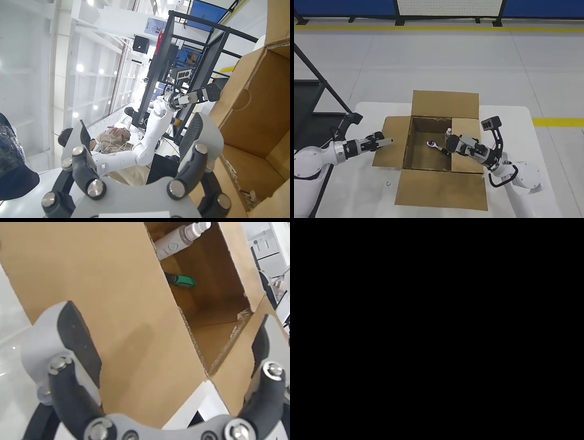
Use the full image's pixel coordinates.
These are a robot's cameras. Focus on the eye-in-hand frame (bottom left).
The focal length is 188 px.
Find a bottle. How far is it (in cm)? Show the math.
Location: (181, 239)
Endpoints: (177, 228), (188, 246)
Apparent span = sqrt((188 - 177)**2 + (246 - 228)**2) = 21 px
True span ~ 3.8 cm
Depth = focal length * true span / apparent span = 188 * 3.8 / 21 = 34.0 cm
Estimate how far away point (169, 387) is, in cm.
18.4
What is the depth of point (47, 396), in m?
0.08
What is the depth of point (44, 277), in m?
0.13
